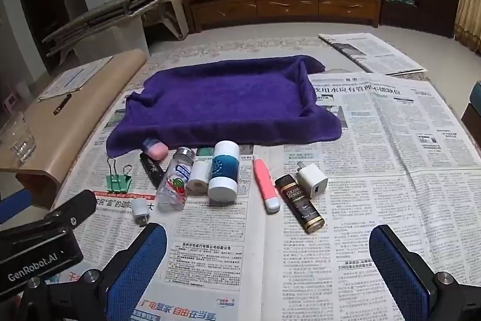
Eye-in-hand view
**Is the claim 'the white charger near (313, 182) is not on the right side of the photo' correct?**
no

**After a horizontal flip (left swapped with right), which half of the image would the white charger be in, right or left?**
left

